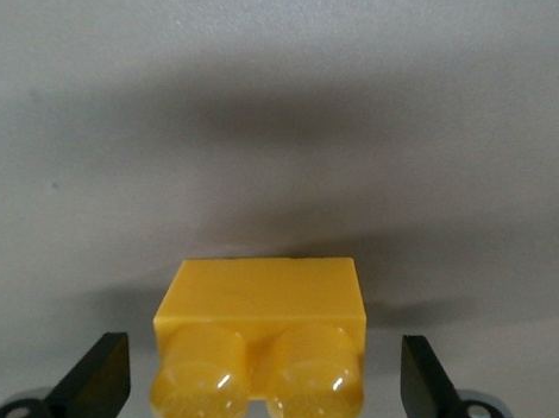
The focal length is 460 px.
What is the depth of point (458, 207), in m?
0.162
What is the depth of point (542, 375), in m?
0.183
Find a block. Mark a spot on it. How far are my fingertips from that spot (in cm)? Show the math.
Where the fingertips would meet: pixel (267, 345), depth ≈ 16.4 cm
Block: pixel (270, 329), depth ≈ 13.5 cm
Ahead = object depth − fingertip depth = 13.5 − 16.4 = -2.9 cm
Right of the fingertips ≈ 0.3 cm
Down from the fingertips ≈ -1.6 cm
Distance = √(ahead² + right² + down²) = √((-2.9)² + 0.3² + (-1.6)²) = 3.3 cm
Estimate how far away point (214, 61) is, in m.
0.146
